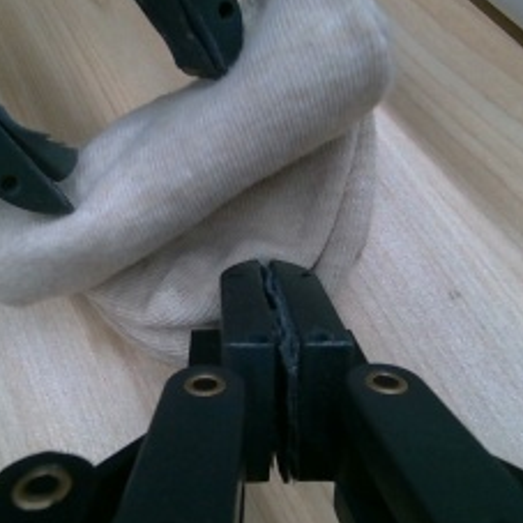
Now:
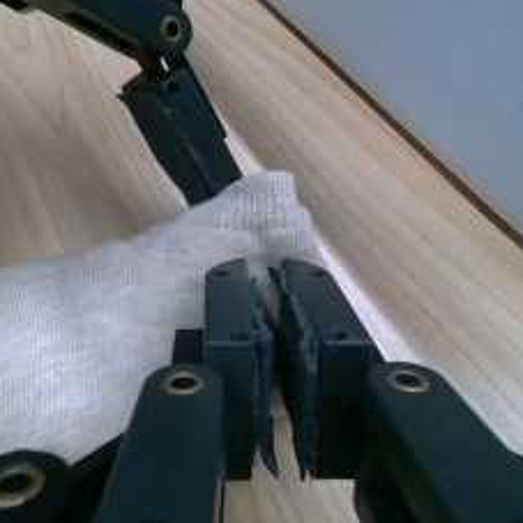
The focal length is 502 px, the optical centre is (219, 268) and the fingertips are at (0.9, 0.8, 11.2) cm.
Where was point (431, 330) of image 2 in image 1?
[495, 187]
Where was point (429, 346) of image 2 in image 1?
[492, 203]
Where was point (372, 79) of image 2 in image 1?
out of view
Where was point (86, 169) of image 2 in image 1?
[133, 44]
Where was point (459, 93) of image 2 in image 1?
out of view
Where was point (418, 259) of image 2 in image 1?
[480, 119]
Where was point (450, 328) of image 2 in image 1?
[514, 184]
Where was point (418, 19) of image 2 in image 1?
out of view
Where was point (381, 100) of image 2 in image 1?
out of view
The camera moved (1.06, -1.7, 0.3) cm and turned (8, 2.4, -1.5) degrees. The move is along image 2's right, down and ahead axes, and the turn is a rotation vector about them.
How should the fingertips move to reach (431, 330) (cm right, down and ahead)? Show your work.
Match in image 1: (495, 187)
Lens distortion: small
Corrected for the turn = (495, 187) rotated by (-8, -2.4, 1.5) degrees = (466, 265)
Parallax in y = 265 - 330 = -65 px
Pixels from centre = 265 - 268 = -3 px
Depth = (focal length * move down - pixels from centre * move ahead) / parallax = (502 * (-1.7) - (-3) * 0.3) / (-65) = (-853.4 - (-0.9)) / (-65) = -852.5 / (-65) = 13.1 cm
Right of the camera = (x - centre x) * depth / focal length = (431 - 219) * 13.1 / 502 = 5.5 cm
Down from the camera = (y - centre y) * depth / focal length = (330 - 268) * 13.1 / 502 = 1.6 cm
From the fingertips = (right, down, depth) - fingertips = (5.5, 1.6, 13.1) - (0.9, 0.8, 11.2) = (4.6, 0.8, 1.9) cm
If I closed now, would that point be between the fingertips? no
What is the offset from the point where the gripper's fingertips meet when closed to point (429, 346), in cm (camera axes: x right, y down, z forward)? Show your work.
Match in image 1: (492, 203)
Lens distortion: small
Corrected for the turn = (492, 203) rotated by (-8, -2.4, 1.5) degrees = (464, 281)
Parallax in y = 281 - 346 = -65 px
Pixels from centre = 281 - 268 = 13 px
Depth = (focal length * move down - pixels from centre * move ahead) / parallax = (502 * (-1.7) - 13 * 0.3) / (-65) = (-853.4 - 3.9) / (-65) = -857.3 / (-65) = 13.2 cm
Right of the camera = (x - centre x) * depth / focal length = (429 - 219) * 13.2 / 502 = 5.5 cm
Down from the camera = (y - centre y) * depth / focal length = (346 - 268) * 13.2 / 502 = 2.1 cm
From the fingertips = (right, down, depth) - fingertips = (5.5, 2.1, 13.2) - (0.9, 0.8, 11.2) = (4.6, 1.3, 2.0) cm
If I closed now, would that point be between the fingertips? maybe
